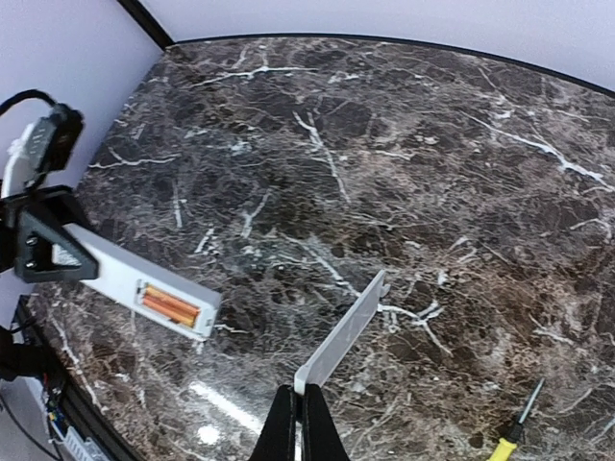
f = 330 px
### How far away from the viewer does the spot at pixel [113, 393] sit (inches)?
About 15.5 in

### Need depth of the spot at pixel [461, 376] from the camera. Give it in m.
About 0.267 m

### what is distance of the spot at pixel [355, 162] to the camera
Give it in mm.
About 386 mm

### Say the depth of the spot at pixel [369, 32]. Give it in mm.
About 470 mm

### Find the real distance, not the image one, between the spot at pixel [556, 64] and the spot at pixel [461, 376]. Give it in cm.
About 44.0 cm

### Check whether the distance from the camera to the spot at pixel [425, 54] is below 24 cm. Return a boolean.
False

